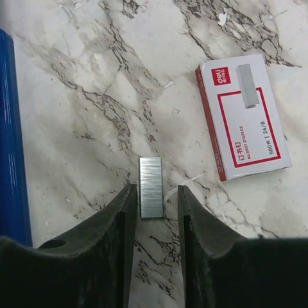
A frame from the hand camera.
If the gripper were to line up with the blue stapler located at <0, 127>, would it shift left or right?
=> left
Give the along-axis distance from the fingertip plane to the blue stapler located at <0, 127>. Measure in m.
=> 0.022 meters
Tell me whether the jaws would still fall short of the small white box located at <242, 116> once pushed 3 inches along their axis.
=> no
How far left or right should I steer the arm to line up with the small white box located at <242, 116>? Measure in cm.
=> right: 4.7 centimeters
